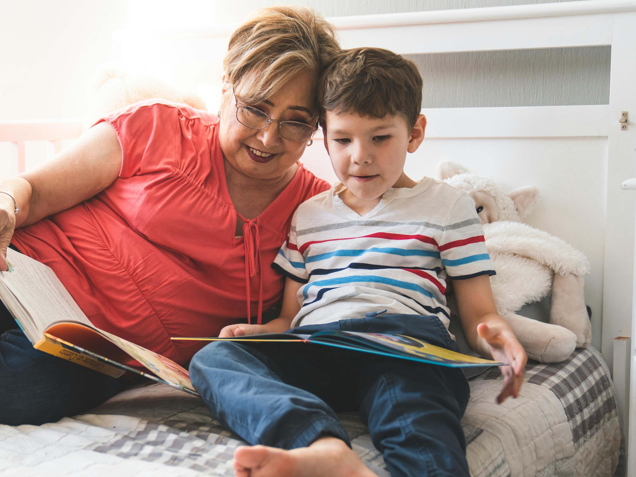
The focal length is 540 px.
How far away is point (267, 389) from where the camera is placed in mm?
674

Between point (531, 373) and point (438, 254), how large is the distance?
29 centimetres

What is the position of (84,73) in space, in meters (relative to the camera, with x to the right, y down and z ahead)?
(-0.90, -0.64, 2.07)

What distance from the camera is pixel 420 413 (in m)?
0.68

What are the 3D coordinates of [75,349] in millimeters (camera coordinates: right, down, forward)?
(-314, 144, 693)

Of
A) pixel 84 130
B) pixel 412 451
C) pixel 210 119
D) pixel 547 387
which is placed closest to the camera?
pixel 412 451

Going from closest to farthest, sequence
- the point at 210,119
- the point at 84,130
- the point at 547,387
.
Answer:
1. the point at 547,387
2. the point at 210,119
3. the point at 84,130

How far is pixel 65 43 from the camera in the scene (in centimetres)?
206

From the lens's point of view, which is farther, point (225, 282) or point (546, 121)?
point (546, 121)

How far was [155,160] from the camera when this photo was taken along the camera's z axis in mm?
1072

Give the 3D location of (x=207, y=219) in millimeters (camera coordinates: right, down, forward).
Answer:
(-219, -38, 1065)

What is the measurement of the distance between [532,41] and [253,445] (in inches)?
45.9

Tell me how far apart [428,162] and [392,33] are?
364 millimetres

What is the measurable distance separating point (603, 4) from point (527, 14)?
6.5 inches

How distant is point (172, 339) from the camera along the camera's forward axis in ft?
3.39

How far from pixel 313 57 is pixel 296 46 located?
0.12 feet

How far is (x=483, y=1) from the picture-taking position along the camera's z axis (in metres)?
1.44

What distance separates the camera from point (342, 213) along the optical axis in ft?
3.53

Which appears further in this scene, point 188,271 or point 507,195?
point 507,195

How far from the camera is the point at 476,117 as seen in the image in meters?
1.39

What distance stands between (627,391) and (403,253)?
0.71 metres

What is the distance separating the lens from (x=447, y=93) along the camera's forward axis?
1.50 m

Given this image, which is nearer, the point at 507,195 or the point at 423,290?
the point at 423,290
